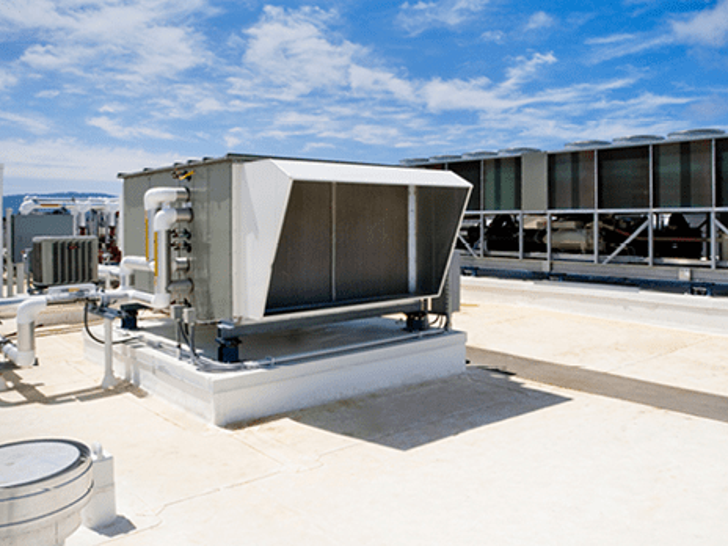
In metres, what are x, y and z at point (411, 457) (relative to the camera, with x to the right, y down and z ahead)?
(0.38, 1.45, 5.15)

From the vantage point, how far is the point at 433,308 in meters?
8.24

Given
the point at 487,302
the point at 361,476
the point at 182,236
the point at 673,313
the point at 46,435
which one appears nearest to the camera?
the point at 361,476

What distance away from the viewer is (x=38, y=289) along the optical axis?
32.6ft

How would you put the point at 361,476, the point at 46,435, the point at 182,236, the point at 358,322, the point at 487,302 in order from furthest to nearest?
the point at 487,302 > the point at 358,322 > the point at 182,236 > the point at 46,435 > the point at 361,476

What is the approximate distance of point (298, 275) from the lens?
283 inches

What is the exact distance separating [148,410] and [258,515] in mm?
2813

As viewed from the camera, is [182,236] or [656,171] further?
[656,171]

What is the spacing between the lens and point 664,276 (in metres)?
12.3

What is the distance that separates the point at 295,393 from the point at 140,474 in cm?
189

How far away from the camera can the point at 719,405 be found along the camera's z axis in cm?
649

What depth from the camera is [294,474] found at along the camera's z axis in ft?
16.0

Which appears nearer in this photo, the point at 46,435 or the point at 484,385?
the point at 46,435

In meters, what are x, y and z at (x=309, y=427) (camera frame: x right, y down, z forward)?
(-0.48, 1.40, 6.00)

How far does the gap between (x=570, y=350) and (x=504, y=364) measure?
4.90 feet

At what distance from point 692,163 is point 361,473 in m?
9.68

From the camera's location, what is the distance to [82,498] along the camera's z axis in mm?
2901

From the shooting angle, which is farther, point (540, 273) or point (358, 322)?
point (540, 273)

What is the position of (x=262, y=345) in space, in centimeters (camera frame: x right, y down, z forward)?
(-115, 84, 764)

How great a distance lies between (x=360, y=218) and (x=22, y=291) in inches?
403

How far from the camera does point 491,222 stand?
16.4 metres

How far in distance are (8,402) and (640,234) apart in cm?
1196

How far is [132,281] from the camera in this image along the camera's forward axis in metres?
8.75
